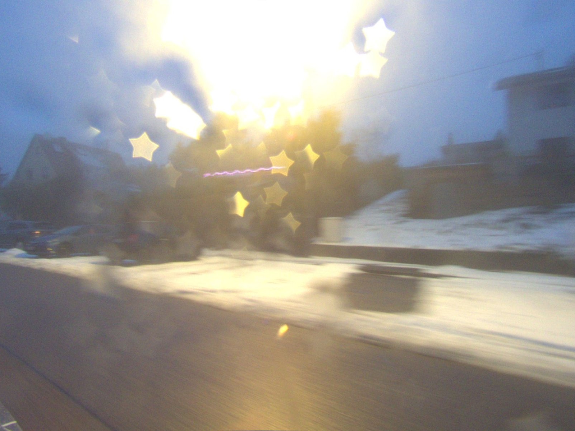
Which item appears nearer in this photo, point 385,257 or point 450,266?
point 450,266

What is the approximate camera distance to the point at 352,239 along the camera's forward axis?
1374 cm

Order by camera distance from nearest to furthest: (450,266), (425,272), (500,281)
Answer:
1. (500,281)
2. (425,272)
3. (450,266)

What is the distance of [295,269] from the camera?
11.5 m

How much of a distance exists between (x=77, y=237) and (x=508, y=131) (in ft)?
79.2

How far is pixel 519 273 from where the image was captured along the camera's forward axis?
9742 millimetres

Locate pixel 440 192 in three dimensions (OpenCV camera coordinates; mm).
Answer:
(5918, -870, 14339)

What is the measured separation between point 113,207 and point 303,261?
43.0 ft

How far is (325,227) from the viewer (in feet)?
44.5

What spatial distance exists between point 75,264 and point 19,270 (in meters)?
1.62

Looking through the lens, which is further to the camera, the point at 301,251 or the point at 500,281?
the point at 301,251

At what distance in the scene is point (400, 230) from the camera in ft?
45.0

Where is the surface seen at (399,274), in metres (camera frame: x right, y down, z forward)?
(3.09, 1.61, 10.19)

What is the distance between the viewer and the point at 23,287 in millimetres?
8043

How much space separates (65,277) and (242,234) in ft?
23.2

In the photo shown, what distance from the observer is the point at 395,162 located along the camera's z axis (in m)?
24.6

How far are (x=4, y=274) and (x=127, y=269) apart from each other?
3760 mm

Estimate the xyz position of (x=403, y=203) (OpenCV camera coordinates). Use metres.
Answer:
(4.94, -0.50, 15.70)

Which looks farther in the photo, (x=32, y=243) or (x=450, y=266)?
(x=32, y=243)

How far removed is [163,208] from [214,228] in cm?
387

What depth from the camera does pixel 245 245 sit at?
15.1m

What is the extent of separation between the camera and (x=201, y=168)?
167 ft

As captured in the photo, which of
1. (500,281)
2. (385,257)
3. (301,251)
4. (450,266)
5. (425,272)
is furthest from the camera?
(301,251)
